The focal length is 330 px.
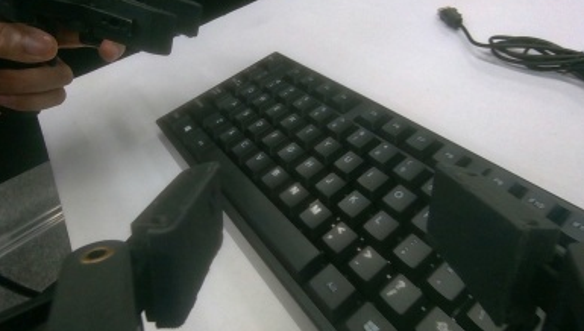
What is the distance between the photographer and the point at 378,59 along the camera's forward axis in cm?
30.5

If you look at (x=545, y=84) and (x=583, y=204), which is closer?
(x=583, y=204)

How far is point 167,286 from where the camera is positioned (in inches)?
2.73

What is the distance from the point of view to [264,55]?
348mm

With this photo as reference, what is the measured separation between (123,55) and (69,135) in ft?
0.480

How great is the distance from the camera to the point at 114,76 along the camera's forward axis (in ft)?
1.219

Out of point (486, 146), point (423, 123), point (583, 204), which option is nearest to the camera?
point (583, 204)

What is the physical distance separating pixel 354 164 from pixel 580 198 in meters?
0.123

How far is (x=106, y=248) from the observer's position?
67mm

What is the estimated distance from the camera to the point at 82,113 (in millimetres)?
329

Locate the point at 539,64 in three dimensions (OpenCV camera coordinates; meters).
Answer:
(0.190, -0.078, 0.249)

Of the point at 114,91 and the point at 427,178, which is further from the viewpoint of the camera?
the point at 114,91

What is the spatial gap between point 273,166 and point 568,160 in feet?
0.583

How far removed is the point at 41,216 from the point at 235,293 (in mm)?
1262

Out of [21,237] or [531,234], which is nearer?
[531,234]

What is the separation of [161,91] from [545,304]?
340 millimetres

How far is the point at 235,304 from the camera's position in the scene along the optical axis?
0.563 feet

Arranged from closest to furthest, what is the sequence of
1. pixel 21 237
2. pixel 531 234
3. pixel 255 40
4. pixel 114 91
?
pixel 531 234
pixel 114 91
pixel 255 40
pixel 21 237

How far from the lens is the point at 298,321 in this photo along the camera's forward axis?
6.29 inches

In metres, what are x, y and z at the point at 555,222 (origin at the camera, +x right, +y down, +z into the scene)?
(0.119, 0.026, 0.147)

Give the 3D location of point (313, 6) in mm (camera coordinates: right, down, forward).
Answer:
(27, -200, 413)

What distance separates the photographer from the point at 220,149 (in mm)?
228

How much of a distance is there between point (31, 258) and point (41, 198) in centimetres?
25.9
